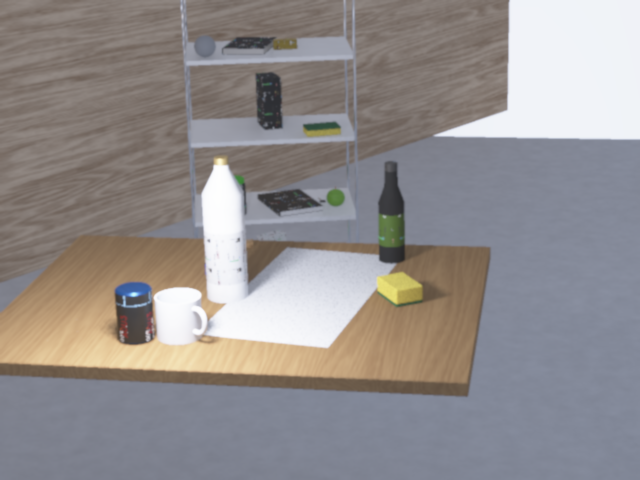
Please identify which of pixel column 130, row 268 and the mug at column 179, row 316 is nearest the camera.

The mug at column 179, row 316, it seems.

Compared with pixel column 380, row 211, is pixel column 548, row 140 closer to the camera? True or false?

False.

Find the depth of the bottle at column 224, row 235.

About 3.00 meters.

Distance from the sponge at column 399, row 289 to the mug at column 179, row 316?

It comes to 0.48 meters.

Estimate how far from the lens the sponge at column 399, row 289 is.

The camera is 2.99 meters from the sponge at column 399, row 289.

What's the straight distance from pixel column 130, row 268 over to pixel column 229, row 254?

Somewhere around 0.36 meters.

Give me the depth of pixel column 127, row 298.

About 2.80 meters from the camera.

